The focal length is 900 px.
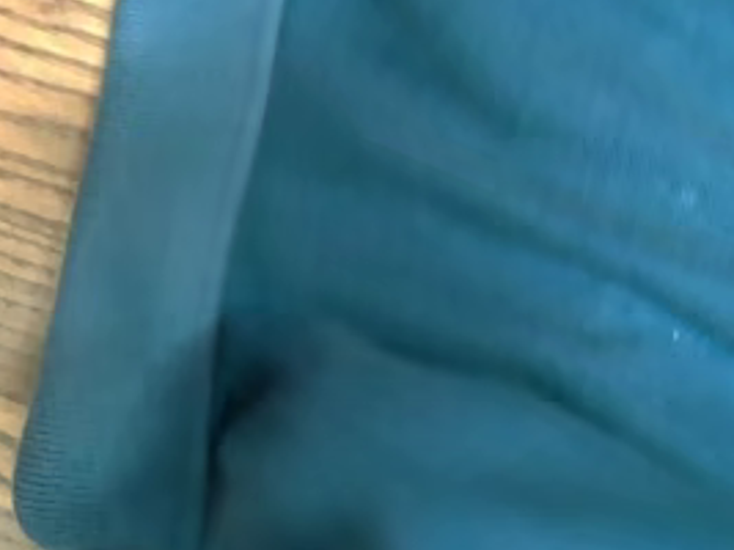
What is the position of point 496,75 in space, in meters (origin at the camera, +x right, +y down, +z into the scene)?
(0.027, -0.042, 0.191)

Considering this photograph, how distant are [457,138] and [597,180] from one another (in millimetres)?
31

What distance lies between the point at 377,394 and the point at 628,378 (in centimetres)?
5.4

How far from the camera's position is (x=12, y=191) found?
0.19 meters

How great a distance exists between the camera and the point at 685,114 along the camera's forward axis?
19.7 cm

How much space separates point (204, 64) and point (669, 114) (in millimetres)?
100

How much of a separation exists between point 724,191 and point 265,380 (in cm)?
10.7

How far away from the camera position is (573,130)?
0.19 meters

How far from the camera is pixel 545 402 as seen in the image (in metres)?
0.20

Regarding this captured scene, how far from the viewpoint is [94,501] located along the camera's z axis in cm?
17.6

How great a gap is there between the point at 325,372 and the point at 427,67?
69mm

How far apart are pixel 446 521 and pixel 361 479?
19 millimetres

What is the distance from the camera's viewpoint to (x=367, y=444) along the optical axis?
0.605 ft

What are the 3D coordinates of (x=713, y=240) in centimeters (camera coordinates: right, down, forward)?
(7.4, -0.7, 19.5)

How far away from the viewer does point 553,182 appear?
191 mm

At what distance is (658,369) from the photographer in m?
0.20

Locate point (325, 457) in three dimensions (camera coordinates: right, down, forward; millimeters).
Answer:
(-9, 38, 183)

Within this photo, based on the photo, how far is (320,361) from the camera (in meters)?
0.19
